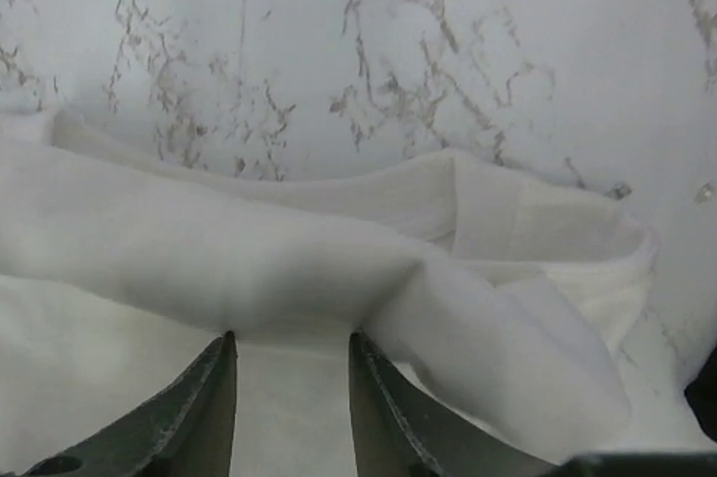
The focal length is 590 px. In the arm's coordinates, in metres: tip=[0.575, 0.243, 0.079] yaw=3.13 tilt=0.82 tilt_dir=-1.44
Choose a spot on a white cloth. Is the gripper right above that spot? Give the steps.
White cloth: at (85, 261)
Where the gripper would land: (310, 329)
Gap right in the picture: about -0.064 m
Gap up in the picture: about 0.023 m
Picture right, in the arm's axes = (cos(yaw), sin(yaw)) = (cos(3.13), sin(3.13)) = (-1.000, 0.012)
Picture up, in the arm's axes = (-sin(yaw), cos(yaw)) = (-0.012, -1.000)
Move = gap right * picture right + gap up * picture up = -0.064 * (-1.000, 0.012) + 0.023 * (-0.012, -1.000) = (0.064, -0.024) m
New position = tip + move = (0.575, 0.243) + (0.064, -0.024) = (0.639, 0.219) m
Length of the move = sqrt(0.064^2 + (-0.024)^2) = 0.068 m
Lined up (within 0.02 m)? 0.068 >= 0.02, so no
